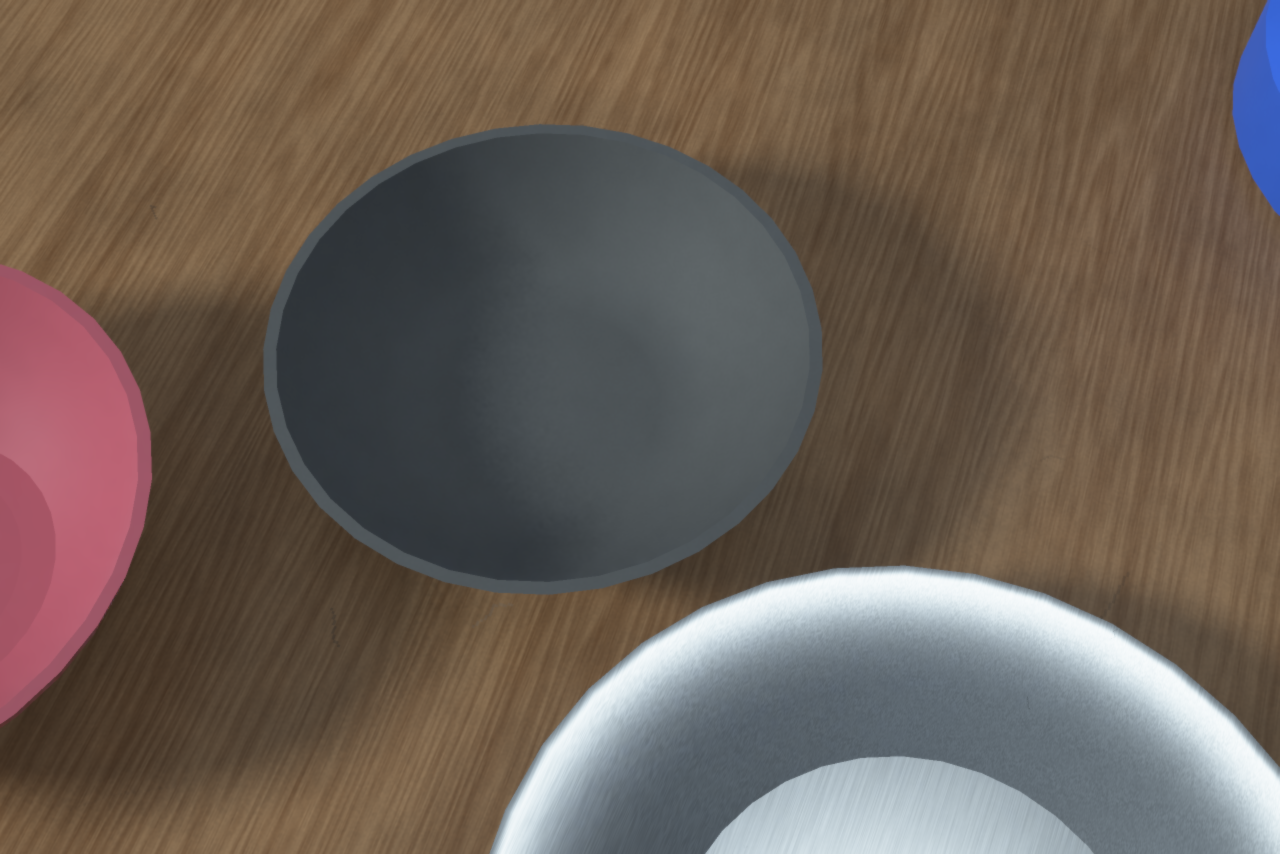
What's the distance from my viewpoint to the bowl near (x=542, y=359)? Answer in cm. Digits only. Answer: 40.6
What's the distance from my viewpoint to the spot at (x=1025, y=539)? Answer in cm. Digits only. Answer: 38.6
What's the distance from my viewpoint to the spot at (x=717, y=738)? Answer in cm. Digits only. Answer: 34.9
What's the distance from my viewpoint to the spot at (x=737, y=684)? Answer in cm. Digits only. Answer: 35.2
